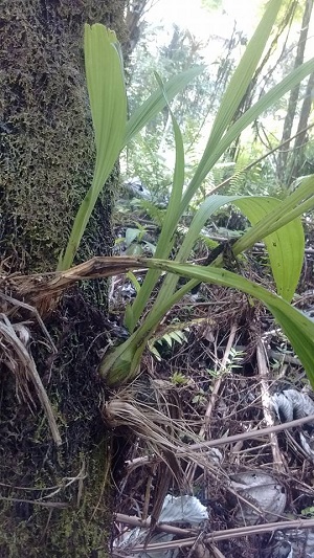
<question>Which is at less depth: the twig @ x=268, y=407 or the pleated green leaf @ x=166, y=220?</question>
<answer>The pleated green leaf.</answer>
